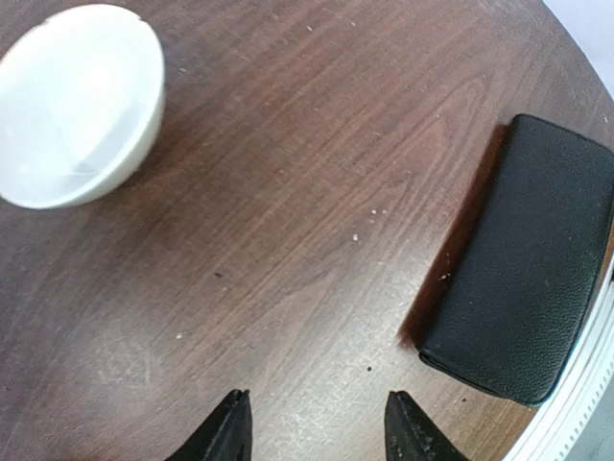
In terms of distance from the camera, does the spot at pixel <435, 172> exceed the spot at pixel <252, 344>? yep
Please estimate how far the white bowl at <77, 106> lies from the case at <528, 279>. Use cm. about 32.8 centimetres
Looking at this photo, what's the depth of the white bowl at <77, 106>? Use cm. about 16.2 centimetres
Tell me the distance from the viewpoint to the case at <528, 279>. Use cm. about 19.0 centimetres
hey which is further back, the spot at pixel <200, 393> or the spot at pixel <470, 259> the spot at pixel <470, 259>
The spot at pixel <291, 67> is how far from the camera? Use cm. about 20.7 centimetres
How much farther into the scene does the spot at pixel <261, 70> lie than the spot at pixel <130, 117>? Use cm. about 3.2 centimetres
